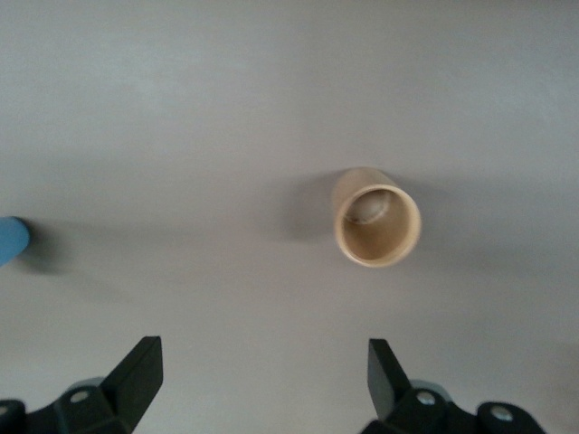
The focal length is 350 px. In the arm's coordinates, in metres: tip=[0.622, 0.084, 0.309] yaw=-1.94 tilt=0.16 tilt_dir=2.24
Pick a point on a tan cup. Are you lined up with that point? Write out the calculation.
Tan cup: at (376, 216)
Spot straight below the gripper: (300, 204)
Gap right in the image: about 0.098 m
Gap up in the image: about -0.014 m
Image right, in the arm's axes = (cos(yaw), sin(yaw)) = (cos(-1.94), sin(-1.94)) = (-0.361, -0.933)
Image up, in the arm's axes = (-sin(yaw), cos(yaw)) = (0.933, -0.361)
Move = gap right * image right + gap up * image up = 0.098 * (-0.361, -0.933) + (-0.014) * (0.933, -0.361) = (-0.048, -0.086) m
Goal = tip + move = (0.622, 0.084) + (-0.048, -0.086) = (0.574, -0.002) m
Distance to move = sqrt((-0.048)^2 + (-0.086)^2) = 0.098 m
Lined up (within 0.02 m)? 0.098 >= 0.02, so no
